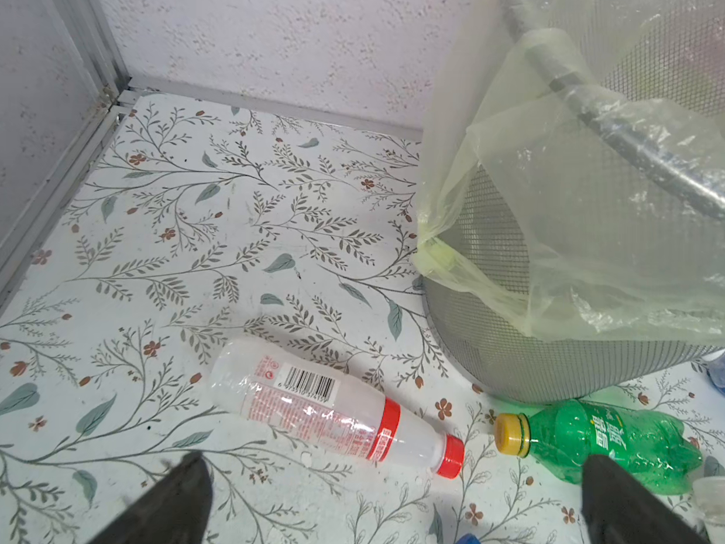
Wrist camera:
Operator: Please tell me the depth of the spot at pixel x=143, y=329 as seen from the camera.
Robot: The camera is 37.4 centimetres from the spot at pixel x=143, y=329.
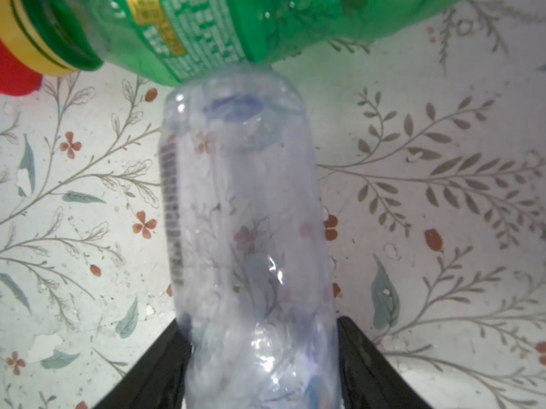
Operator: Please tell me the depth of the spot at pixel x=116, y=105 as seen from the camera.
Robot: The camera is 12.2 centimetres from the spot at pixel x=116, y=105.
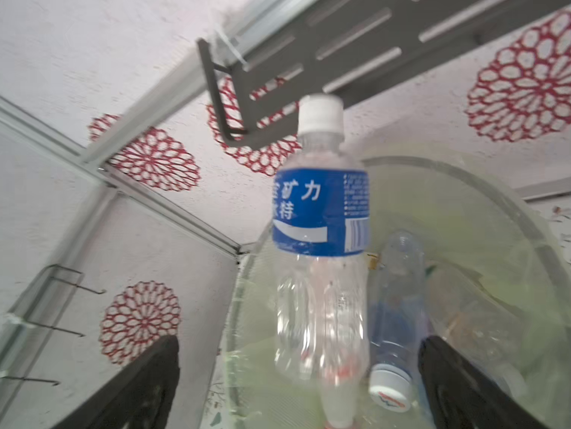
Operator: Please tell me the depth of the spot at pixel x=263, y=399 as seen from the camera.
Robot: The camera is 22.3 centimetres from the spot at pixel x=263, y=399.
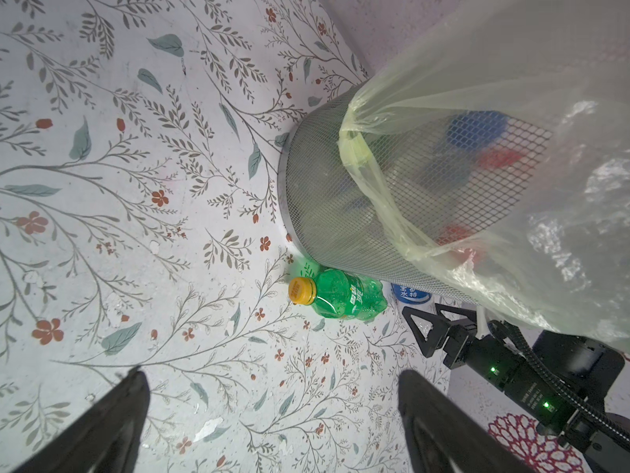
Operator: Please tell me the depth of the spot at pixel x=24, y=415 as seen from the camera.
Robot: The camera is 16.4 centimetres from the spot at pixel x=24, y=415.
